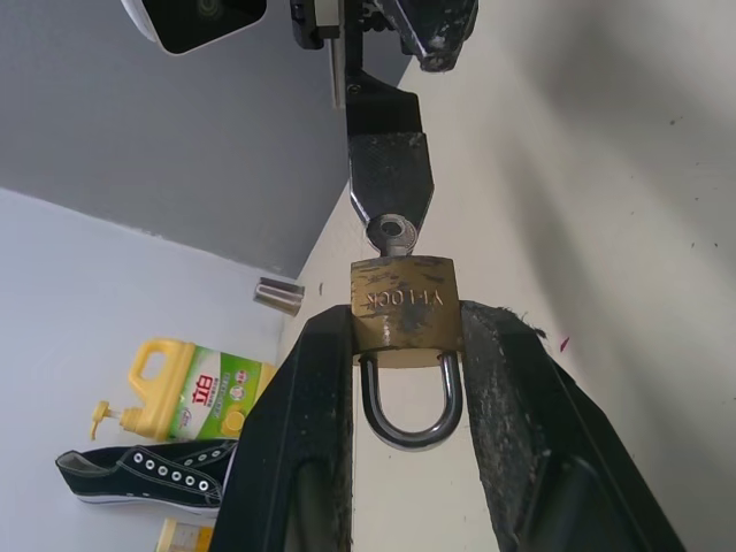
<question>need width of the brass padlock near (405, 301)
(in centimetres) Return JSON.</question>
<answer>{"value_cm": 2.3}</answer>
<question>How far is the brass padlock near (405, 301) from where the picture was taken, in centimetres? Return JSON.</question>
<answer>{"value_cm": 9.7}</answer>
